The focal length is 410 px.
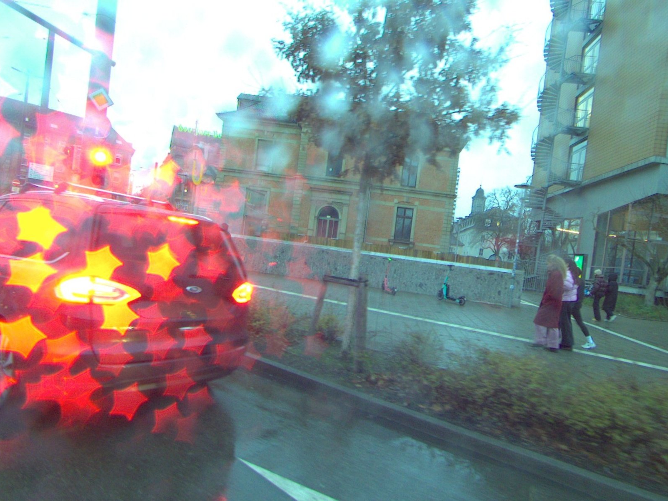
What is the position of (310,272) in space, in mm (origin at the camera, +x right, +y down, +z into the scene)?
(-929, 842, 16612)

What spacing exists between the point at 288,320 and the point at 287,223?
92.3ft

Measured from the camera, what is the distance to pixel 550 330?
750cm

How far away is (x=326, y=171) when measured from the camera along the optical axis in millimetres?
33846

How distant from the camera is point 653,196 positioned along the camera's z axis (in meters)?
20.9

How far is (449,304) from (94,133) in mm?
10836

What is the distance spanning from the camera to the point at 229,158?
116 feet

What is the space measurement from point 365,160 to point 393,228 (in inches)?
1127

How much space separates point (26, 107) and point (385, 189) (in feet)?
28.4

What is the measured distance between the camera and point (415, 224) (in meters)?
33.5

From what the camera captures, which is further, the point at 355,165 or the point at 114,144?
the point at 114,144

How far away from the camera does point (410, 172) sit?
6058mm

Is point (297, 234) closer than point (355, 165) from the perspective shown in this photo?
No

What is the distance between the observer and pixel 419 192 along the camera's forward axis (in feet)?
109

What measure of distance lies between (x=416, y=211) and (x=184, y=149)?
24758 millimetres

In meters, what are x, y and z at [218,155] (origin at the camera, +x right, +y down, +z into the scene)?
(-9.58, -7.63, 35.36)

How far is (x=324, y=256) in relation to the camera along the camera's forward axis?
648 inches

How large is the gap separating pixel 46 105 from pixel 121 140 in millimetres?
1570

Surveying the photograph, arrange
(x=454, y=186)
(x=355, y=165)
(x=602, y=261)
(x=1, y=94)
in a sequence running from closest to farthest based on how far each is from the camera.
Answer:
(x=355, y=165)
(x=1, y=94)
(x=602, y=261)
(x=454, y=186)

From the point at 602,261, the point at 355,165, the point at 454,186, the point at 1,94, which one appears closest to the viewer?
the point at 355,165

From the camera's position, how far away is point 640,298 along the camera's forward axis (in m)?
20.7

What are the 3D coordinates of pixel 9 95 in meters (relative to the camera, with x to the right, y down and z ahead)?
(-7.00, -3.22, 9.43)

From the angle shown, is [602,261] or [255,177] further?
[255,177]
